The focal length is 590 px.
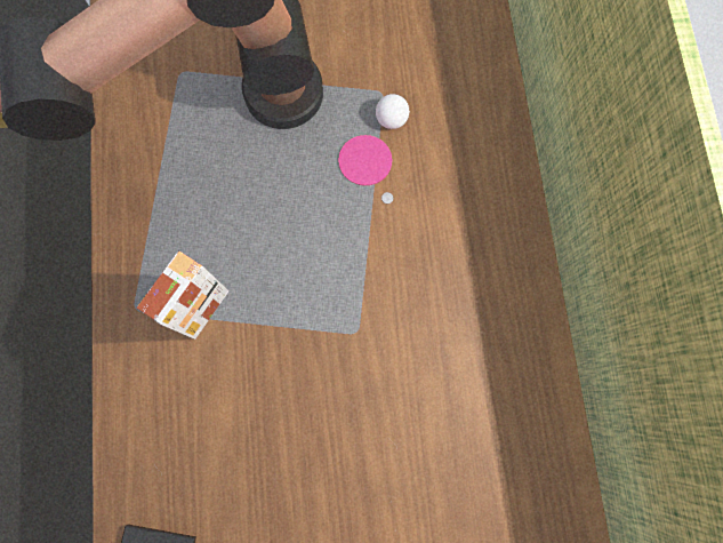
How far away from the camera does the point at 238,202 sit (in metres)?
0.985

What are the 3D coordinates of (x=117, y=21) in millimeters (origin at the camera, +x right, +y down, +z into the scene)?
(-292, -298, 701)

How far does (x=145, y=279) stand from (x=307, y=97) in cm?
40.3

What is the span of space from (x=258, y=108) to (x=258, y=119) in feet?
0.078

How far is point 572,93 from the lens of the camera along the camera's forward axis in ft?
3.160

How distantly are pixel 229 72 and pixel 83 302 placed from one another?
27.43 inches

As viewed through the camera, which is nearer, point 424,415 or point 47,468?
point 424,415

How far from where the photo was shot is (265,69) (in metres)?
0.850

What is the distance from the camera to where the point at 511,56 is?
105.5 cm

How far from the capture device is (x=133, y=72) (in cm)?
103.8

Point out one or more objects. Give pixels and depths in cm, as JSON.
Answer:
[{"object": "box", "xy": [183, 296], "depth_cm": 78.2}, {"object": "ball", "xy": [392, 111], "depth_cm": 96.8}, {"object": "coaster", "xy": [364, 160], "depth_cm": 100.1}]

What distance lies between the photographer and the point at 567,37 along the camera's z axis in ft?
3.160

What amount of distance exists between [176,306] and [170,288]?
26 millimetres

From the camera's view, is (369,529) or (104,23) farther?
(369,529)

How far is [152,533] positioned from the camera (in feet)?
2.803

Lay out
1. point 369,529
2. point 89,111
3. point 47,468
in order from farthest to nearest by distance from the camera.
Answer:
1. point 47,468
2. point 369,529
3. point 89,111

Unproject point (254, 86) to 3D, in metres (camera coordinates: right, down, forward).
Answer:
(-0.162, -0.279, 0.886)

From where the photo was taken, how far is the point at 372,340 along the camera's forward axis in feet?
3.074
